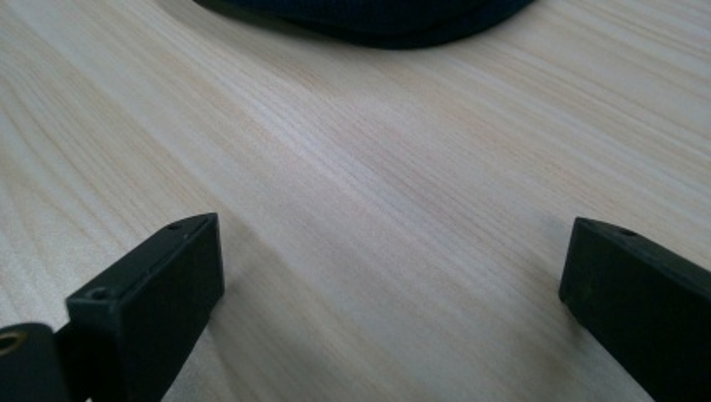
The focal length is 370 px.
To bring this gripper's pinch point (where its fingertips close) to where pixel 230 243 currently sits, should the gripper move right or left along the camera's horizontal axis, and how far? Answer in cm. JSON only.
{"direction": "left", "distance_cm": 4.7}

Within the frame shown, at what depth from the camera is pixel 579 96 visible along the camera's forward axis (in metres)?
0.13

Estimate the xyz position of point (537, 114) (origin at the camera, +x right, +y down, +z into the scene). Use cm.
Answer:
(6.6, -3.1, 13.1)

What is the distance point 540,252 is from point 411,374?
0.05m

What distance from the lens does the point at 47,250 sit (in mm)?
110

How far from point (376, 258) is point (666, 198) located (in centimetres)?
9.5

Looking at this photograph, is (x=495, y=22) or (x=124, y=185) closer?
(x=124, y=185)

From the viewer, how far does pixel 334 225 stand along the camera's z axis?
113mm

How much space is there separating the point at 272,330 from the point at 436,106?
0.09 meters

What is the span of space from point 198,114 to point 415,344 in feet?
0.35

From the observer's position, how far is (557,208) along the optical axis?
0.11 m

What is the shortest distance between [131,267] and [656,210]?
14.3 cm

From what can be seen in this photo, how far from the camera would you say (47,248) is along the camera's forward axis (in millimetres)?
110

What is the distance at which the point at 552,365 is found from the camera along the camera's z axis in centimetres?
9.5

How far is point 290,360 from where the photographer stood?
9.6 cm

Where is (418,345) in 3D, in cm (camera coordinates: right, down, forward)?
(1.7, 3.9, 9.7)

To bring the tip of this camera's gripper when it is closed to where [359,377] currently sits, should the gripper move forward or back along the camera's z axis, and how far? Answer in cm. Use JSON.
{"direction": "back", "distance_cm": 1.8}

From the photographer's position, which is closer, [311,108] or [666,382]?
[666,382]

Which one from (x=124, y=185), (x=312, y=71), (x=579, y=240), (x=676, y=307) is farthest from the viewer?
(x=312, y=71)

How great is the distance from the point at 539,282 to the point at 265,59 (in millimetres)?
125

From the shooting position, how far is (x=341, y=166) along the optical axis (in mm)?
122

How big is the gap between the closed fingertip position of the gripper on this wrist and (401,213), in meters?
0.007

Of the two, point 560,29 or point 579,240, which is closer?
point 579,240

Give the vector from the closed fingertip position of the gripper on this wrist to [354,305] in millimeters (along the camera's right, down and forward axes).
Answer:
(-9, 23, -10)

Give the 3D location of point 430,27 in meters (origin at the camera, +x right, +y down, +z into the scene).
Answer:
(0.030, -0.070, 0.146)

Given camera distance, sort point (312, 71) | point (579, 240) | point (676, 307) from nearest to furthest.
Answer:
point (676, 307) → point (579, 240) → point (312, 71)

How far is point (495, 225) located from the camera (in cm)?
11.2
